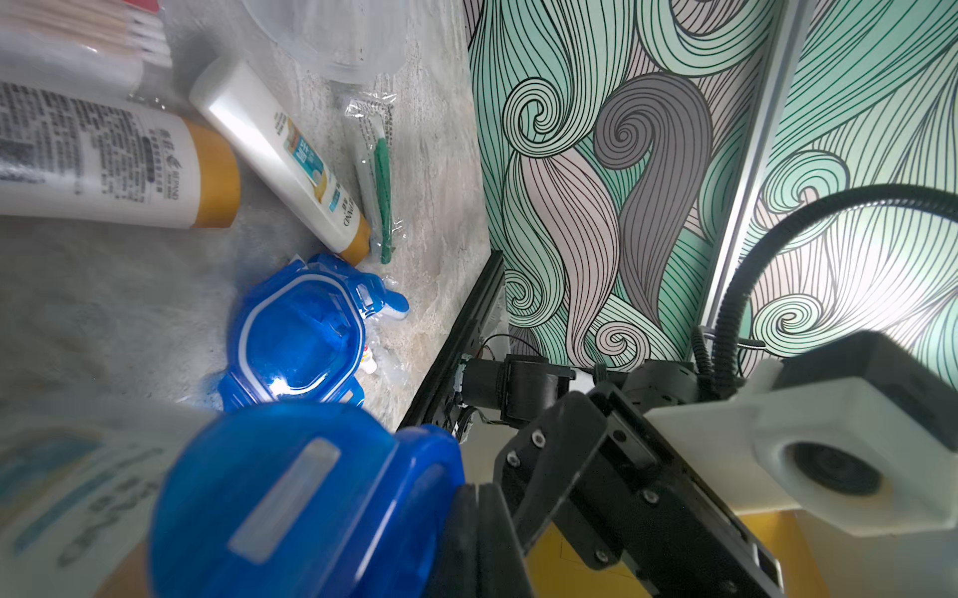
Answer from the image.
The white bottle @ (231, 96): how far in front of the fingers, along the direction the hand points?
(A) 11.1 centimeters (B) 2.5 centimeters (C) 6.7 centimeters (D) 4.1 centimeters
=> A
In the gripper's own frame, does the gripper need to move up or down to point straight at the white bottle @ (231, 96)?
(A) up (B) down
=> A
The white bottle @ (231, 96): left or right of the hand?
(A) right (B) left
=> B
